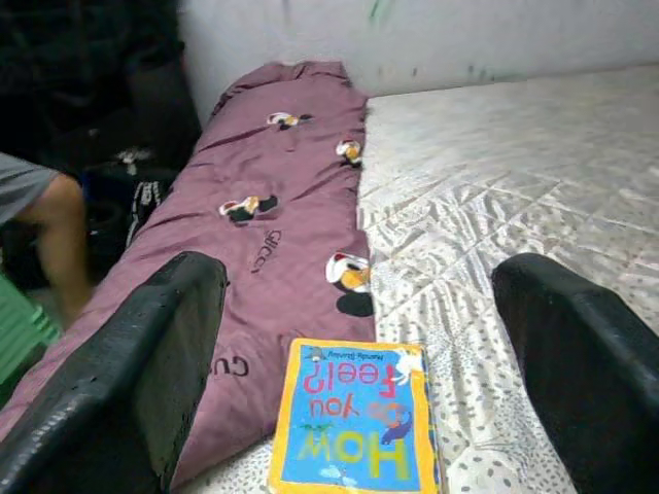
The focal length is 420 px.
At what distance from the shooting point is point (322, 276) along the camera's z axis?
649 millimetres

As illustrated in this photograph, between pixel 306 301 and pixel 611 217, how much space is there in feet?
1.745

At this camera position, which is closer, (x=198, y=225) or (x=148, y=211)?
(x=198, y=225)

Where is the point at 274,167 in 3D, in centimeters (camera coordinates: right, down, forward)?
(-12.7, -17.7, 100.6)

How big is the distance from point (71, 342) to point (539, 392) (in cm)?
68.2

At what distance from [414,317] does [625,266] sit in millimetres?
318

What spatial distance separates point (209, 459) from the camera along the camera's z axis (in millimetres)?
419

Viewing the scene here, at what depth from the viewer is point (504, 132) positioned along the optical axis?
3.480 ft

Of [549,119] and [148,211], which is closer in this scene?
[549,119]

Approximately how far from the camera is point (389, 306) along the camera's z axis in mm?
614

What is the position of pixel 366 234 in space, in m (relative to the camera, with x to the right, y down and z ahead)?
(0.069, -0.013, 0.765)

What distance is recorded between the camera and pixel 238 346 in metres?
0.492

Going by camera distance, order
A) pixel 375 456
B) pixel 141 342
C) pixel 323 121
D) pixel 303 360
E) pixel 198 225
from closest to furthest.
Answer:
pixel 141 342
pixel 375 456
pixel 303 360
pixel 198 225
pixel 323 121

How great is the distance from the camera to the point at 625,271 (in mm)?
596

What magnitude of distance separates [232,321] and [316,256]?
177 mm

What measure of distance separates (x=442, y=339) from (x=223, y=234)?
0.440m

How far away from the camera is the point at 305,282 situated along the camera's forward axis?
0.645 meters

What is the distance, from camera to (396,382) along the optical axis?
48.4 cm

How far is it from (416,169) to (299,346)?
1.898 feet

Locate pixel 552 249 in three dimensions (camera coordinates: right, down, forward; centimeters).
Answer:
(35.4, 1.3, 66.1)

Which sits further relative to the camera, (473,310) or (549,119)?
(549,119)

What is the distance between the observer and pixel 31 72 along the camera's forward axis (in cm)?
111.9

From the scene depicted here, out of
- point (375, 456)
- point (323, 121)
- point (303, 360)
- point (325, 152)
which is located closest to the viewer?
point (375, 456)
